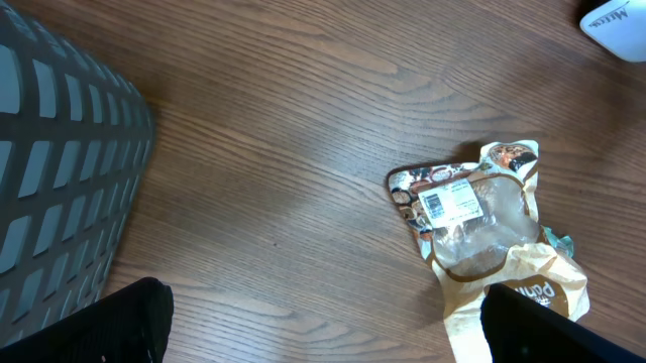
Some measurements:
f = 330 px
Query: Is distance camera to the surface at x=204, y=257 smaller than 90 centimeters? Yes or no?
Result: yes
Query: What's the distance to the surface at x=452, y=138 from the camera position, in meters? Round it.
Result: 0.35
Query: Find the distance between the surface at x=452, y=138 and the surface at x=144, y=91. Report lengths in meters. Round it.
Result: 0.32
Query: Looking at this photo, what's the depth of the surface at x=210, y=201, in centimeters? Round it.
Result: 34
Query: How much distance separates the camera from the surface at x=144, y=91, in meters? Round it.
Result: 0.32
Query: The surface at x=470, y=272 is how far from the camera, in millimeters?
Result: 364
